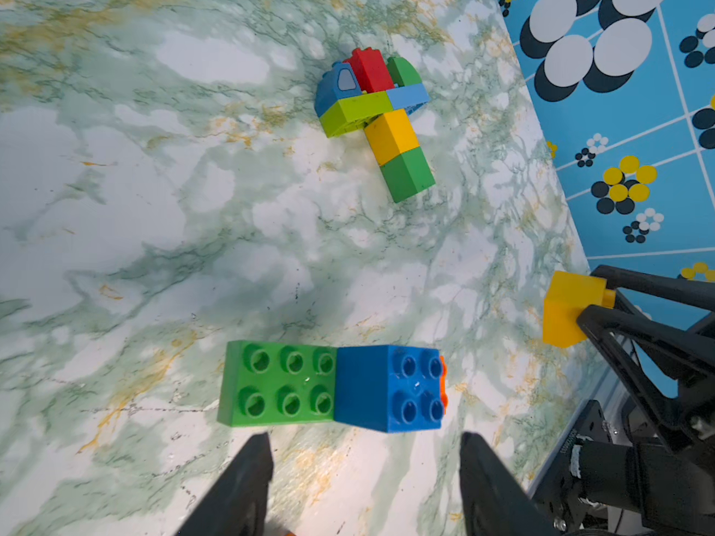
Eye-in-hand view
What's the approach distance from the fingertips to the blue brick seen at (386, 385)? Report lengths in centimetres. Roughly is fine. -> Approximately 5 cm.
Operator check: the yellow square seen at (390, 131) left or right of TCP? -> Confirmed: right.
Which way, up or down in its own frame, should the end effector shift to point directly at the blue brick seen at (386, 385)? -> The gripper should go down.
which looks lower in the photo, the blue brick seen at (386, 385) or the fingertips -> In the photo, the fingertips appear lower than the blue brick seen at (386, 385).
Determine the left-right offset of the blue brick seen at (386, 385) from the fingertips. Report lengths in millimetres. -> 12 mm right, roughly.
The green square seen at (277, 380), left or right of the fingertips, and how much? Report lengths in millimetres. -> Looks like 35 mm left.
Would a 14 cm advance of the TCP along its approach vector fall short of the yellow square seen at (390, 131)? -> yes
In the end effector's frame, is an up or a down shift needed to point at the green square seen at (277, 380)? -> It's down.
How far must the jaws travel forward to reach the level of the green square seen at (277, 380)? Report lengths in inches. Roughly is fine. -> 2 in ahead.
